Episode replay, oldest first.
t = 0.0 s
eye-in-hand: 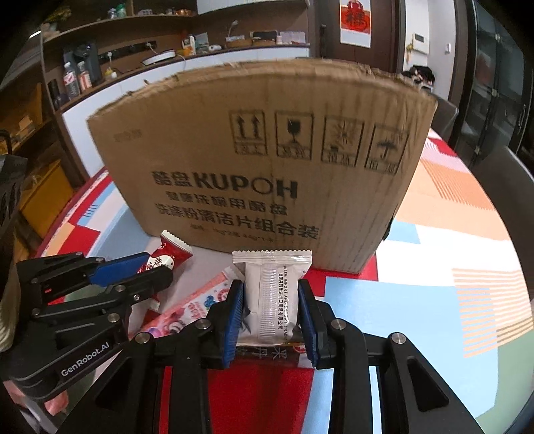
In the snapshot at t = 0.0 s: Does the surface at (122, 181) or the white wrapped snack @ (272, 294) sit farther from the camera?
the surface at (122, 181)
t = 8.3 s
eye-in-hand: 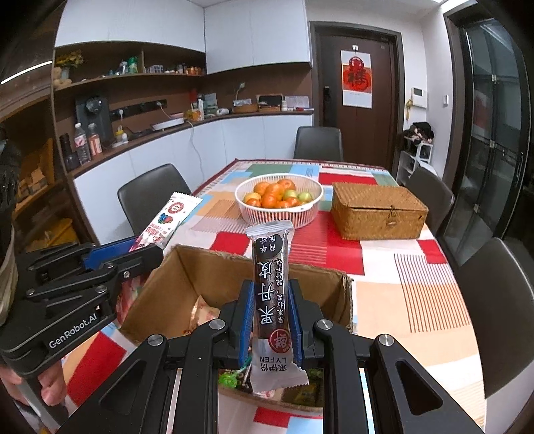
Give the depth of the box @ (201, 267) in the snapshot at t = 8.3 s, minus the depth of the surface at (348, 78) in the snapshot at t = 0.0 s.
0.215 meters
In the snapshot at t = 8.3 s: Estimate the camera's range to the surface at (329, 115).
1.953 meters
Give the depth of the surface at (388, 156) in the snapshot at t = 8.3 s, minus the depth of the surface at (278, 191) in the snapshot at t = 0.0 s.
1.881 meters
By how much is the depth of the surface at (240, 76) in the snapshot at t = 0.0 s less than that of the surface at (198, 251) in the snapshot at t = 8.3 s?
0.191 meters
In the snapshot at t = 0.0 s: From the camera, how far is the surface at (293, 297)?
0.102 meters
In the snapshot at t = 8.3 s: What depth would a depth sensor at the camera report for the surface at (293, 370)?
0.094 meters
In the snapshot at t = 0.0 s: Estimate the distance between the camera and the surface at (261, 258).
0.121 meters
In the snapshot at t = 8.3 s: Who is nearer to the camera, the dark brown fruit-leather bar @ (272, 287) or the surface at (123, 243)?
the dark brown fruit-leather bar @ (272, 287)
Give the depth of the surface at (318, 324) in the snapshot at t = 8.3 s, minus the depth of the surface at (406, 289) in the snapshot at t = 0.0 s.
-0.077 meters
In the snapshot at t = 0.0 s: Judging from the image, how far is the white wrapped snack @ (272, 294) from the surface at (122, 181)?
0.154 meters
